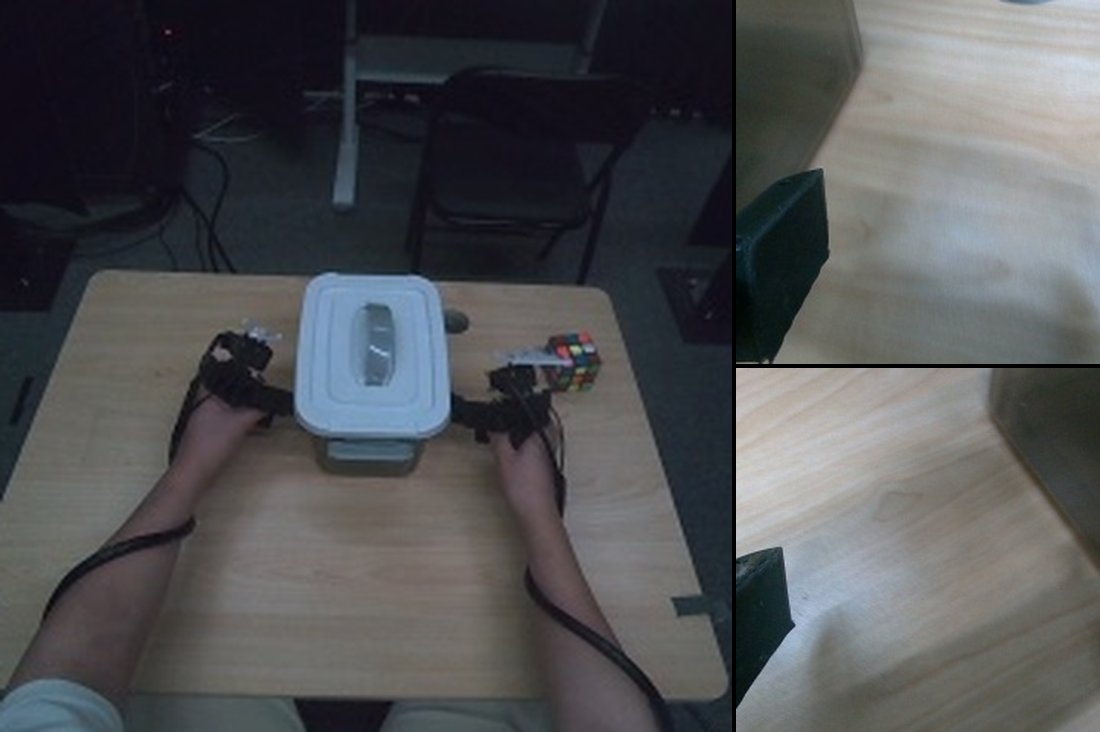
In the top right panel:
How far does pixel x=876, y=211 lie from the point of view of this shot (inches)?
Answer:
5.6 inches
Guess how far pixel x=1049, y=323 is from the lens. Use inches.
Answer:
4.4 inches
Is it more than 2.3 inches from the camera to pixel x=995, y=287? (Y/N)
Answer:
Y
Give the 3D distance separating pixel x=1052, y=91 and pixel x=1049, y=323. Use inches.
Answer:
3.8 inches
